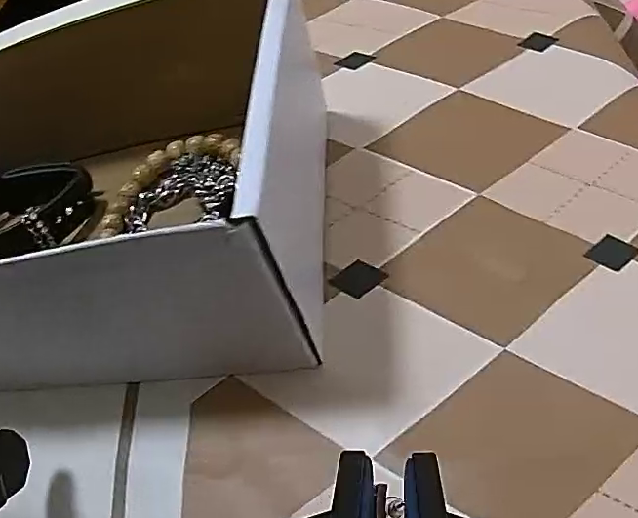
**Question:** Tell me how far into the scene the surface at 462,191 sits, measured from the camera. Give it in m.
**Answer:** Around 0.206 metres

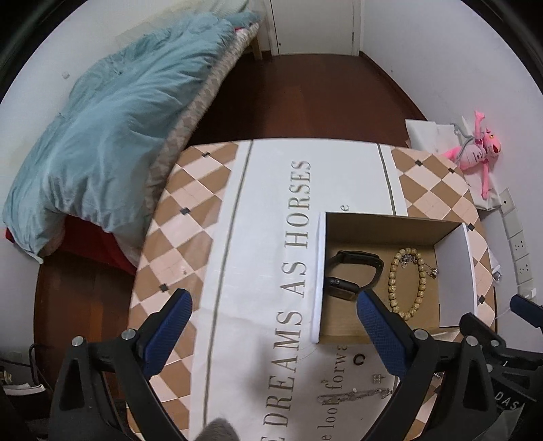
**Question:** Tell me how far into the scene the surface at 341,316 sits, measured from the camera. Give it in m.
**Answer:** Around 0.212 metres

